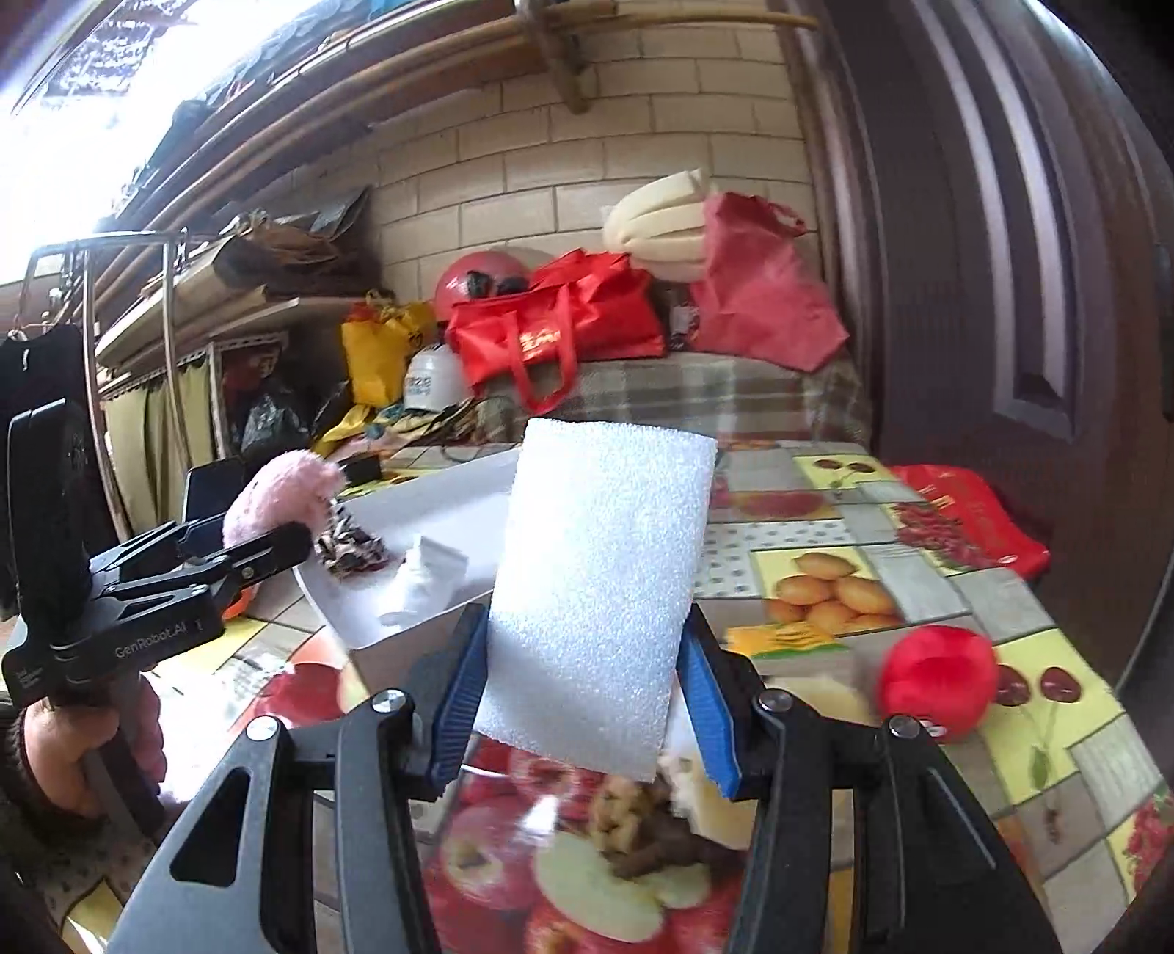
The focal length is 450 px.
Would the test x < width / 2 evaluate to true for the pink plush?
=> Yes.
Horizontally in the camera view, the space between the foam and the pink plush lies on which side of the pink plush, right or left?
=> Right.
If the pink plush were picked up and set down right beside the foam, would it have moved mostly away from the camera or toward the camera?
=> Toward the camera.
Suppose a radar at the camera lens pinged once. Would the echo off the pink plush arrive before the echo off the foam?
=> No.
